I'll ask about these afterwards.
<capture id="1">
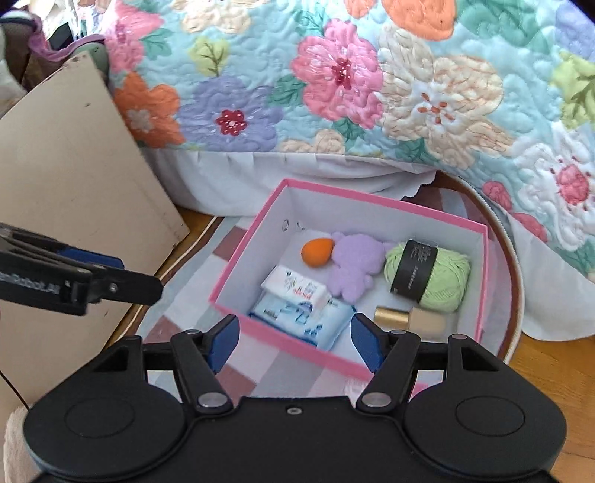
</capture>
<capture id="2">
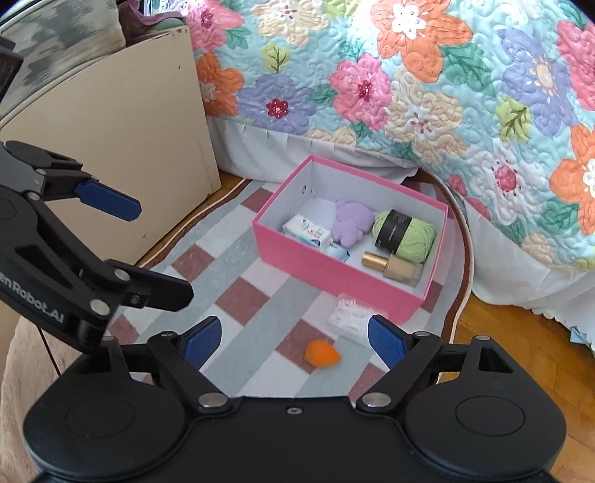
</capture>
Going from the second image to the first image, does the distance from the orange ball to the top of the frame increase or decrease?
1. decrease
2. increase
1.
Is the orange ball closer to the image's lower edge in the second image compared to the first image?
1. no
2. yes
2.
